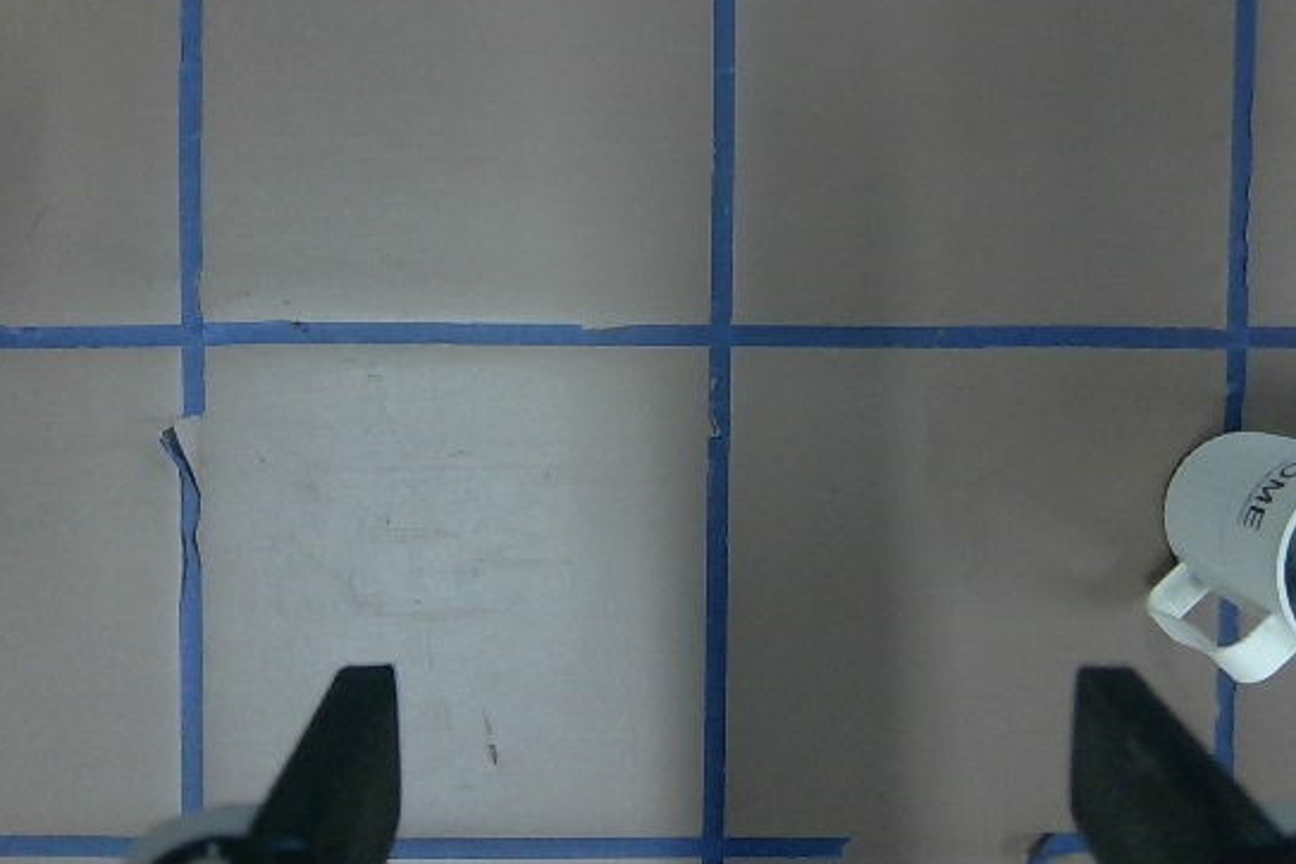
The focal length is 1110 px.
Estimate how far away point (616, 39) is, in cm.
50.5
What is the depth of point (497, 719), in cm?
51.2
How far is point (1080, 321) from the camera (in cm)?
51.4
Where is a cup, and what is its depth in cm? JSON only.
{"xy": [1280, 523], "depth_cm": 42.5}
